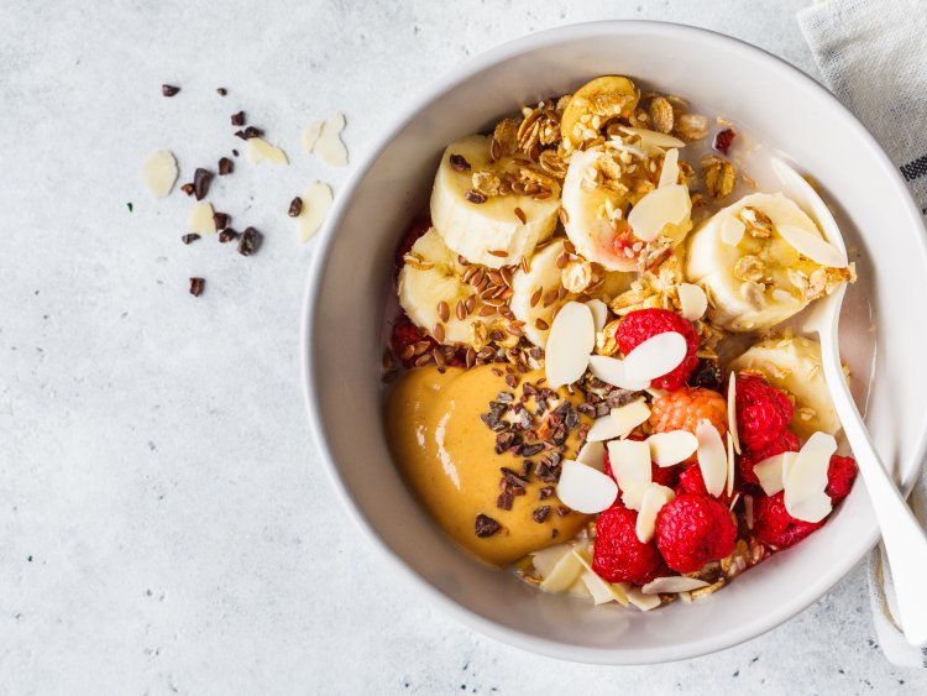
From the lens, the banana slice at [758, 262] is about 31 cm away.
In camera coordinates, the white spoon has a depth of 30 cm.
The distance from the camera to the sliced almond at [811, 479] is 31 cm.
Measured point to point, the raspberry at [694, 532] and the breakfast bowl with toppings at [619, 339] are 5 cm apart.
